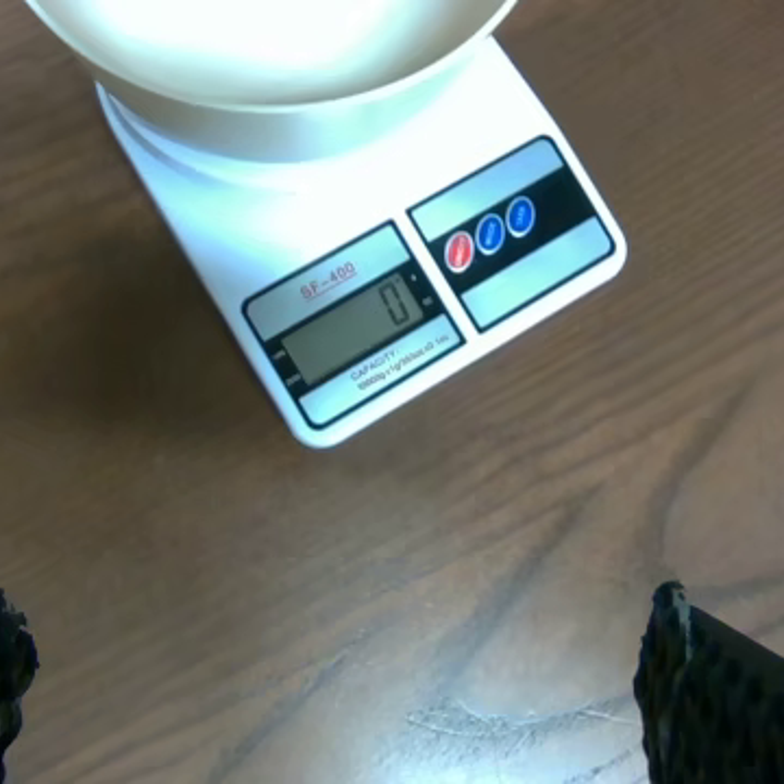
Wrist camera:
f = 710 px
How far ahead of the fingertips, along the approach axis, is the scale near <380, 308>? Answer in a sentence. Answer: Along where the gripper points, the separation between its tips and the scale near <380, 308> is 0.181m.
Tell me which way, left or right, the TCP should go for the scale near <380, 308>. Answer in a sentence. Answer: To reach the scale near <380, 308>, the hand has to go right.
